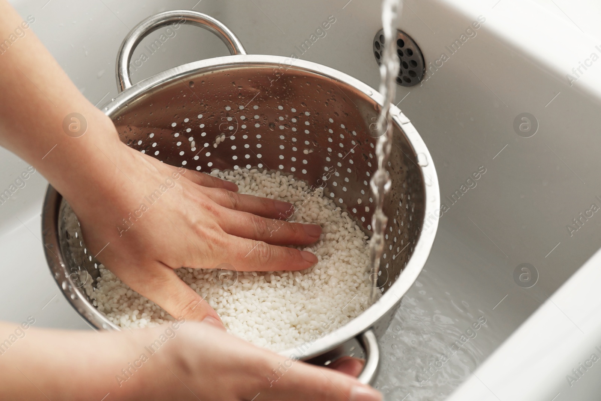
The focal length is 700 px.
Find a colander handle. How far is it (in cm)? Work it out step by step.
Position in the image: (162, 23)
Endpoints: (119, 52), (225, 25)
Span in pixels = sqrt((225 - 119)**2 + (52 - 25)**2) = 109 px
Real span ~ 6.8 cm
Distance from the camera = focal length * real span / span in pixels = 700 * 6.8 / 109 = 43.7 cm
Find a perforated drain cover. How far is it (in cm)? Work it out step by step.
Position in the image: (404, 56)
Endpoints: (379, 30), (421, 79)
Span in pixels = sqrt((421 - 379)**2 + (79 - 30)**2) = 65 px
Real span ~ 4.5 cm
Distance from the camera = focal length * real span / span in pixels = 700 * 4.5 / 65 = 48.5 cm
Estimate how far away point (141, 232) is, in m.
0.396
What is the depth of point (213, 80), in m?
0.449
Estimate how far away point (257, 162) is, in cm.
51.6
